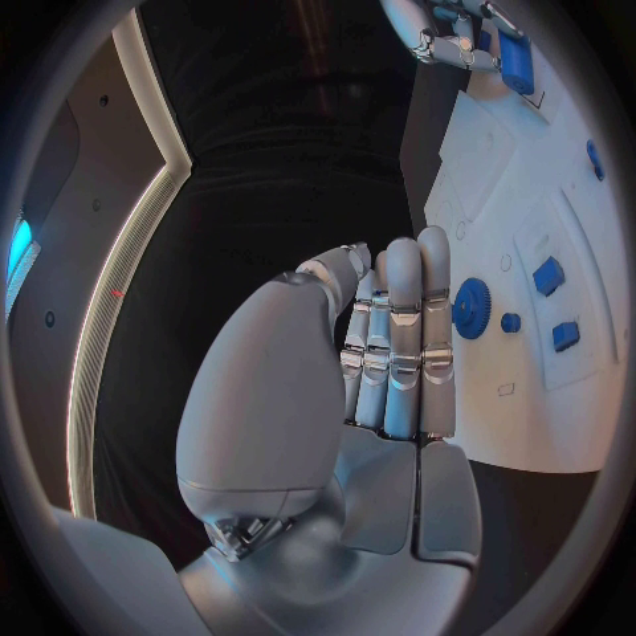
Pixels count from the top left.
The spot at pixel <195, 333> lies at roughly 76.1 centimetres from the camera.
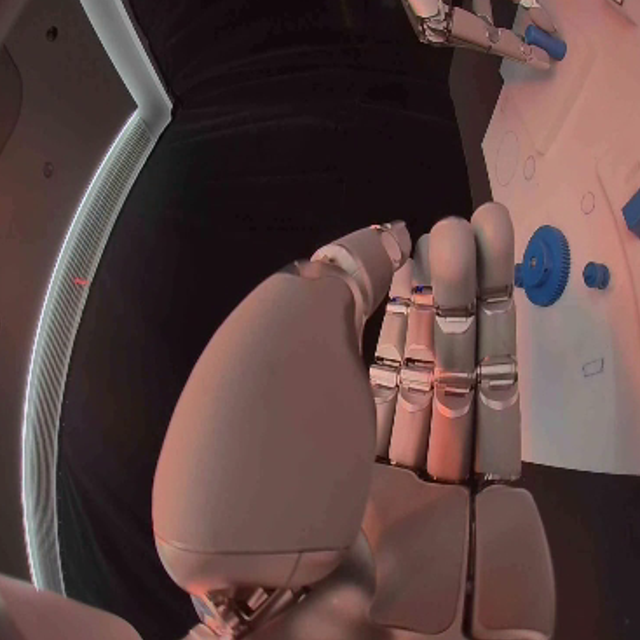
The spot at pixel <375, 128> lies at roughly 81.1 centimetres from the camera.
